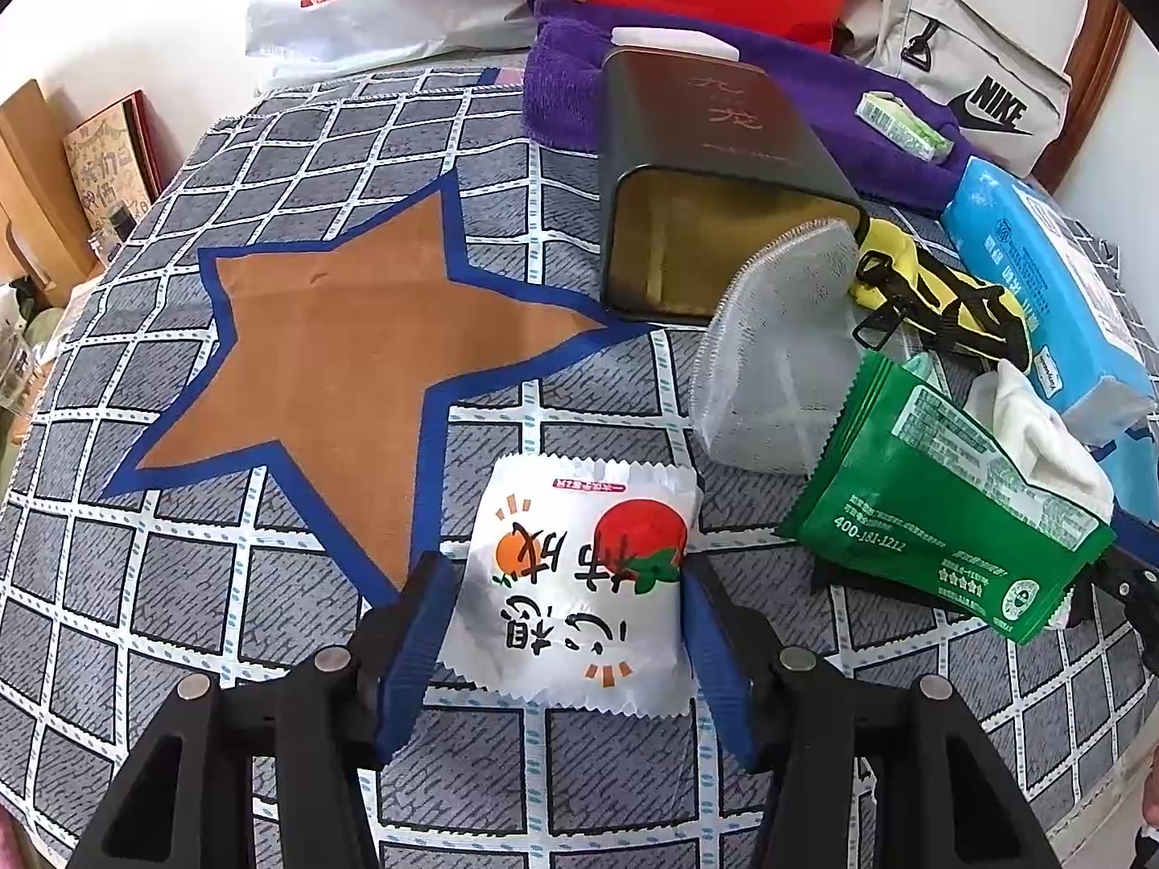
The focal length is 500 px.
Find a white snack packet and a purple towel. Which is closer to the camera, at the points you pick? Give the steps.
White snack packet: pixel (570, 591), depth ≈ 10.6 cm
Purple towel: pixel (824, 87), depth ≈ 29.9 cm
Depths: 10.6 < 29.9
Answer: white snack packet
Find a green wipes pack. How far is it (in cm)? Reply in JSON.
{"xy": [914, 497], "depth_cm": 10.3}
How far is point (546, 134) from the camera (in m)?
0.211
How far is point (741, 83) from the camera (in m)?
0.151
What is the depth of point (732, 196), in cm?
11.9
